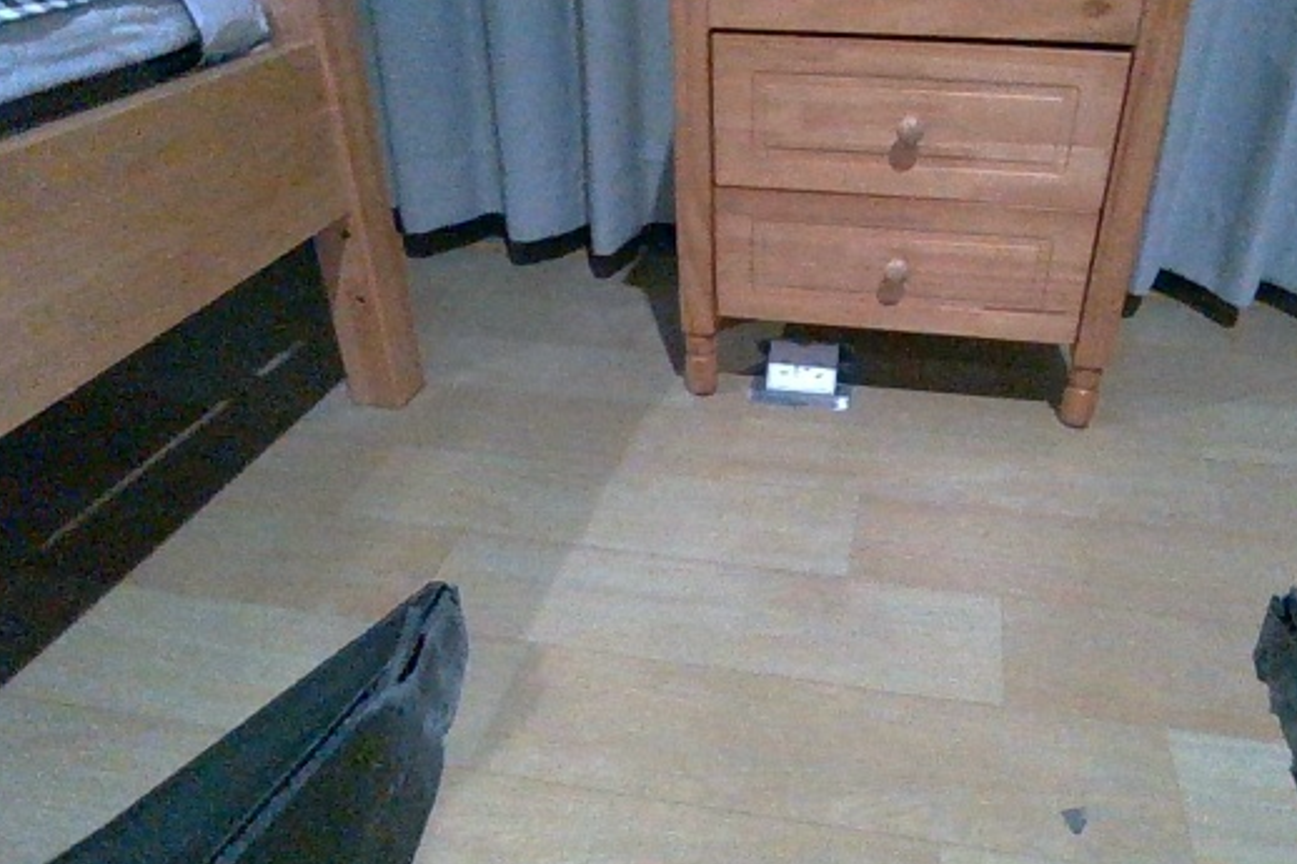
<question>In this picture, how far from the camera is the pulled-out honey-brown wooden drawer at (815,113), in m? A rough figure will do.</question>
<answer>around 0.94 m</answer>
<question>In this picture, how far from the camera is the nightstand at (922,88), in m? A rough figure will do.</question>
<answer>around 0.91 m</answer>
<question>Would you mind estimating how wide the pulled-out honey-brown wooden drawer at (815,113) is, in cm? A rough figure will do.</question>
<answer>around 14 cm</answer>
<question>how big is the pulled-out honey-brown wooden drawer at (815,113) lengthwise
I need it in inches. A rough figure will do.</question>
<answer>around 15 in</answer>
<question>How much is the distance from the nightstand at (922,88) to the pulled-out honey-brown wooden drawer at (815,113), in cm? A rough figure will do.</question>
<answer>around 10 cm</answer>
